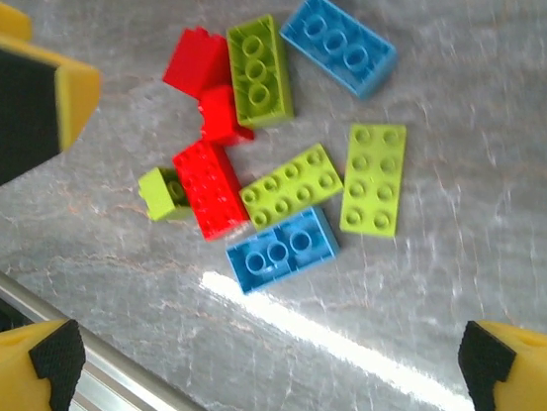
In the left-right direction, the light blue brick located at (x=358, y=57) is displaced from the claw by 5.1 cm to the right.
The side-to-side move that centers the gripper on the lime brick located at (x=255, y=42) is 0.9 cm to the left.
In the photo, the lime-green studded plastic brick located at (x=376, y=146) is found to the right of the gripper.
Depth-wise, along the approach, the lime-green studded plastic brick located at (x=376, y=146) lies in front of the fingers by 14.5 cm.
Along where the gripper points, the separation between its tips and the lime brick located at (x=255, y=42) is 19.5 cm.
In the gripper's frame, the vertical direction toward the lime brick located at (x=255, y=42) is up.
